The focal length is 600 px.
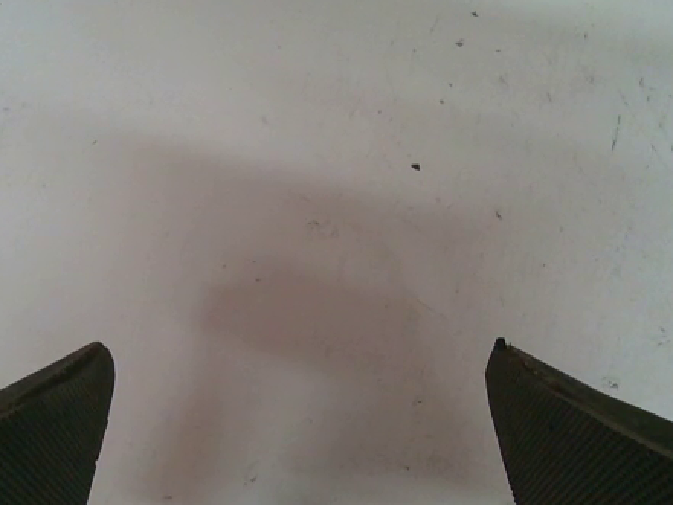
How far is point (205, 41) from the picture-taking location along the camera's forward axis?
249mm

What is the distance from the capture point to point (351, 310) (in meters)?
0.20

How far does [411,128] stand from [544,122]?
48mm

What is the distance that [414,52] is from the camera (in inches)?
9.53

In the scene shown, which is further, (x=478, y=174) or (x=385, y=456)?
(x=478, y=174)

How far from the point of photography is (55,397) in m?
0.11

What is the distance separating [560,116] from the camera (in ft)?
0.74

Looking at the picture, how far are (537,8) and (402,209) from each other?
0.11m

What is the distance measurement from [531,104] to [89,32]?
0.18 meters

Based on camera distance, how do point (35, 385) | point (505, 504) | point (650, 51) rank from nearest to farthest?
point (35, 385) → point (505, 504) → point (650, 51)

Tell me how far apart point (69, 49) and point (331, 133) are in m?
0.12

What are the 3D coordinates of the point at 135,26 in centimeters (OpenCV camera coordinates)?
(-8.6, -9.6, 25.5)

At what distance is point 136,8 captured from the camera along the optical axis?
0.849ft

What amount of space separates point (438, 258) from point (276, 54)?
0.11m

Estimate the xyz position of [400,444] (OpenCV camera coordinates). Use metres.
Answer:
(0.019, 0.059, 0.181)

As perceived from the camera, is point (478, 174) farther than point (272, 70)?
No

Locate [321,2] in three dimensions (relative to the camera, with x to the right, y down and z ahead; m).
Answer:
(-0.007, -0.104, 0.255)

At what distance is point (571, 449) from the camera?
0.10m

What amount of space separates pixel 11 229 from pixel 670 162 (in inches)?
9.43

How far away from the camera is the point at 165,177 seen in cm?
22.3

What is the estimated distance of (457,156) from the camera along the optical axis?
222 mm

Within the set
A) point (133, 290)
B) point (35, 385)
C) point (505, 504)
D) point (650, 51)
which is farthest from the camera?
point (650, 51)

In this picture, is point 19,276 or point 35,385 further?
point 19,276
